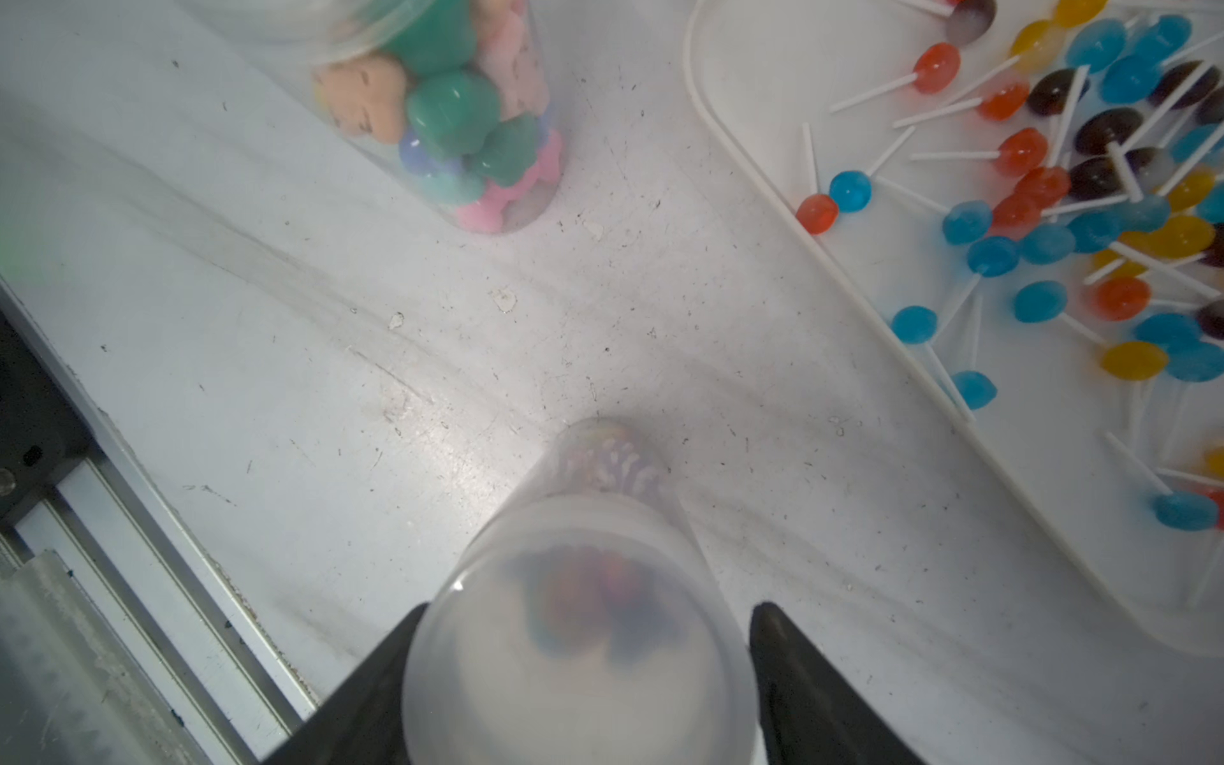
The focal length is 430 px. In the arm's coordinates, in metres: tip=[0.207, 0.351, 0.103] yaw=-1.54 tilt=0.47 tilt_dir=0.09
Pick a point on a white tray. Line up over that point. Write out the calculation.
White tray: pixel (775, 57)
Spot straight below the gripper: (604, 511)
Gap right in the picture ≈ 0.067 m
Gap up in the picture ≈ 0.172 m
Picture right, in the arm's axes = (cos(yaw), sin(yaw)) = (cos(-1.54), sin(-1.54)) = (0.031, -1.000)
Picture up, in the arm's axes = (-sin(yaw), cos(yaw)) = (1.000, 0.031)
Move = gap right × picture right + gap up × picture up = 0.067 × (0.031, -1.000) + 0.172 × (1.000, 0.031) = (0.174, -0.062) m
Goal = tip + move = (0.207, 0.351) + (0.174, -0.062) = (0.381, 0.289) m
Distance to move = √(0.174² + (-0.062)²) = 0.185 m
Lined up already (within 0.02 m)? 0.185 ≥ 0.02, so no
